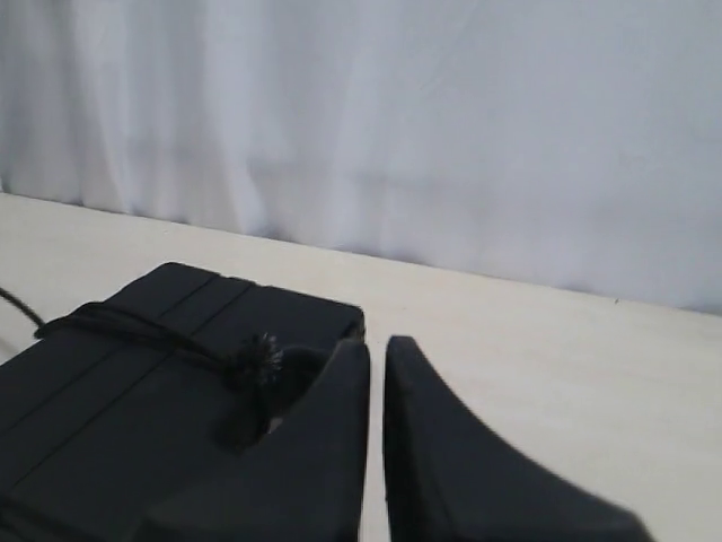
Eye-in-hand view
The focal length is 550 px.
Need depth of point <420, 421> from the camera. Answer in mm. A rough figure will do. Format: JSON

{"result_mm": 81}

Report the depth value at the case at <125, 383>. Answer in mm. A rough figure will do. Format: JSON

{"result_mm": 367}

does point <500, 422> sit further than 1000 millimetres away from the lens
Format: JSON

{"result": false}

